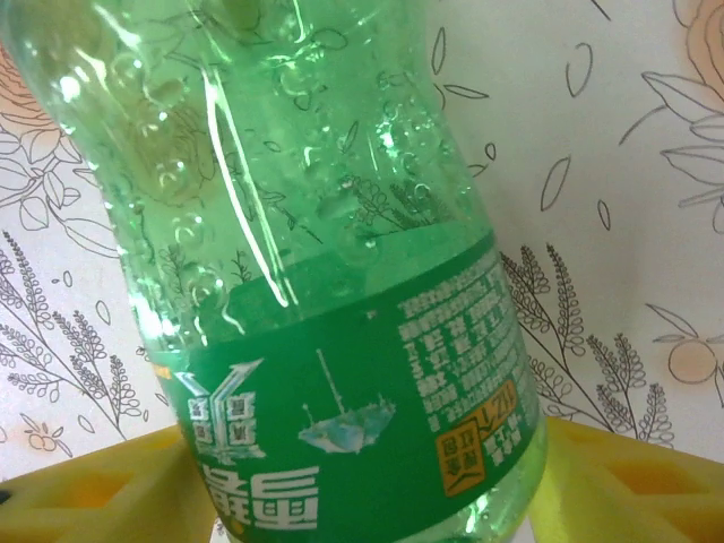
**Question:** From the camera, how far is the point at x=320, y=24 (centimetres)? Leave out the unit.
**Answer:** 9.9

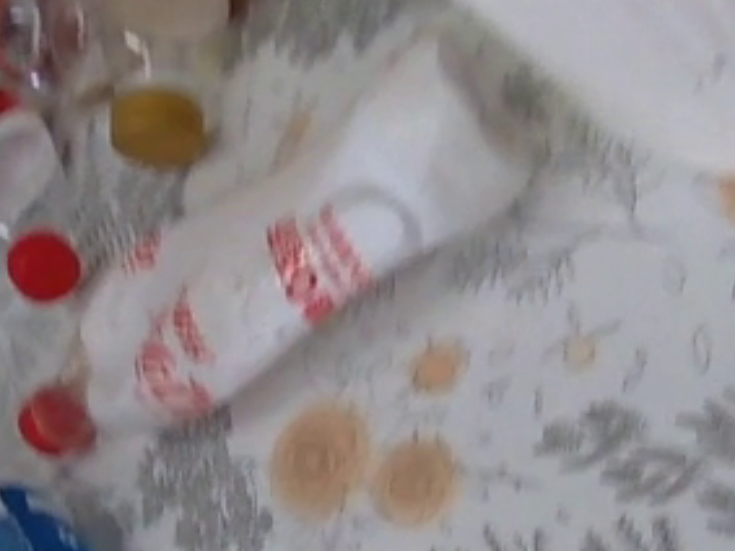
**Question:** From the camera, how far is the point at x=338, y=131 (centimetres)? Leave out the unit.
**Answer:** 34.3

